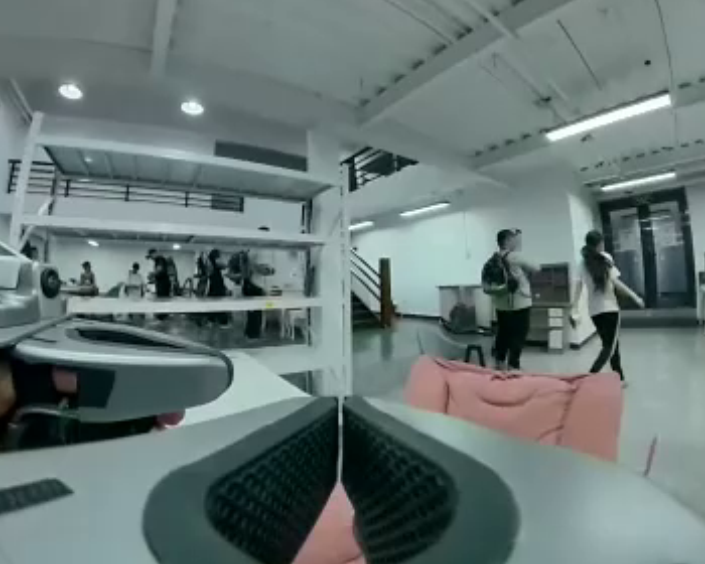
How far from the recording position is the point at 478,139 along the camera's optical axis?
361.3 centimetres

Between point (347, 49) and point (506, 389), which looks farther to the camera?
point (347, 49)

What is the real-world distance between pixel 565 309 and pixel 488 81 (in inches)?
134.09

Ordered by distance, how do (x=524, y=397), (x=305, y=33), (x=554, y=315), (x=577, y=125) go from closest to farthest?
(x=524, y=397), (x=305, y=33), (x=577, y=125), (x=554, y=315)

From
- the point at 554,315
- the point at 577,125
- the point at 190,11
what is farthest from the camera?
the point at 554,315

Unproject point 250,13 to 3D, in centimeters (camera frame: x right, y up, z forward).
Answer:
(-70.5, 184.1, 156.1)

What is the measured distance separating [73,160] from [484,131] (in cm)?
412.1

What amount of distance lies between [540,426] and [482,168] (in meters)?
4.12

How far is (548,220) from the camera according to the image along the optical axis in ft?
14.38

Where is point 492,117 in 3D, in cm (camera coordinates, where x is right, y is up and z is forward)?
(163.3, 185.6, 301.2)

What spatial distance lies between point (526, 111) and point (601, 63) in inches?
40.40

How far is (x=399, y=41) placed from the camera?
6.292 feet

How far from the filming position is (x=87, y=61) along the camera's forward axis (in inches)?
60.32

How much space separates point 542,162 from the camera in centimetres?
416.8

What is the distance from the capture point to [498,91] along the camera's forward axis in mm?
2504

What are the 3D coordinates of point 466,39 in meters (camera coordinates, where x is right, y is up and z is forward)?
(0.875, 1.797, 1.783)

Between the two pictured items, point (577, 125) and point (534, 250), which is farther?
point (534, 250)

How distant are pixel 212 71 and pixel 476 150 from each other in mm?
3526

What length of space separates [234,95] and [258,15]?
77.8 centimetres

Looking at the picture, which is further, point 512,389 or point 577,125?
point 577,125

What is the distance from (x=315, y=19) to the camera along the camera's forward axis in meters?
1.68

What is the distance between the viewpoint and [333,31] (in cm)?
180.6

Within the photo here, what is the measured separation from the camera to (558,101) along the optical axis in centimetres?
252.6
